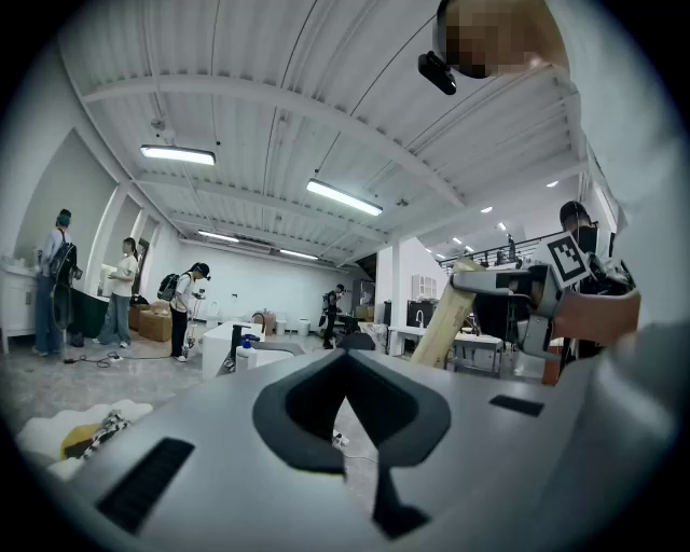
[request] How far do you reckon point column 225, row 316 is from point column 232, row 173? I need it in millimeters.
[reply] 3928mm
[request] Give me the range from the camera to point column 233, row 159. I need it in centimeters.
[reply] 177.9cm
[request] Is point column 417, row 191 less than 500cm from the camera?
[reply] yes
